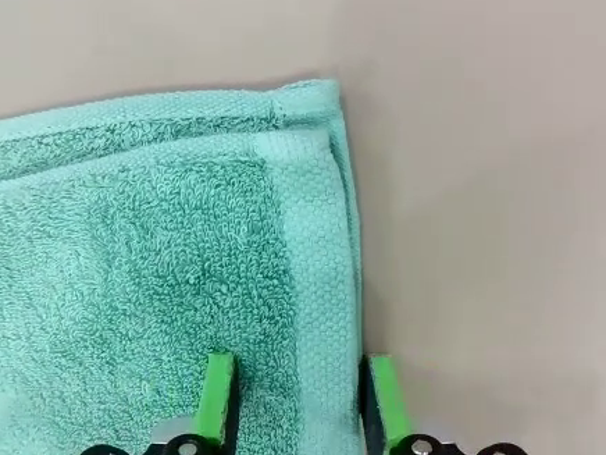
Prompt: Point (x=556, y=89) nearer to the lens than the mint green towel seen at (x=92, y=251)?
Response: yes

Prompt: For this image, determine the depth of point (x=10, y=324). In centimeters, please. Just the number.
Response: 15.6

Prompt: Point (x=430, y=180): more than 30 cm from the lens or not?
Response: no

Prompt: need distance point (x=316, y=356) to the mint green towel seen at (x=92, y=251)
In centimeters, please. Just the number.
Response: 7.5

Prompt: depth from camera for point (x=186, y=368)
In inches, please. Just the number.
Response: 5.9

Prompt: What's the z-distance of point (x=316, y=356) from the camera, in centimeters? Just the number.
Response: 14.3

